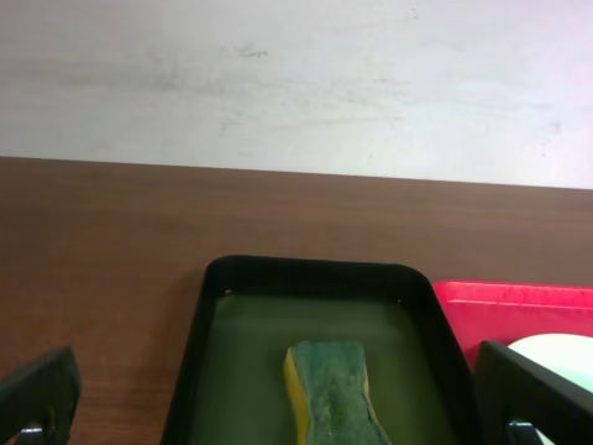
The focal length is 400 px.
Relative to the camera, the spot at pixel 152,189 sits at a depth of 0.535m.
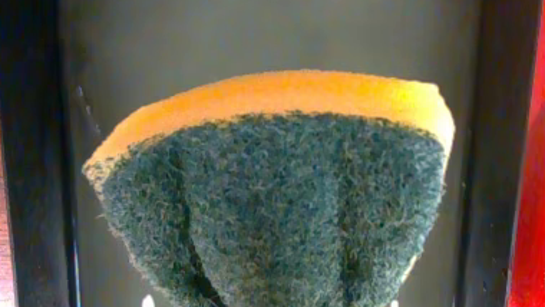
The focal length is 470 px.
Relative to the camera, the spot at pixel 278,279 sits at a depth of 0.075m.
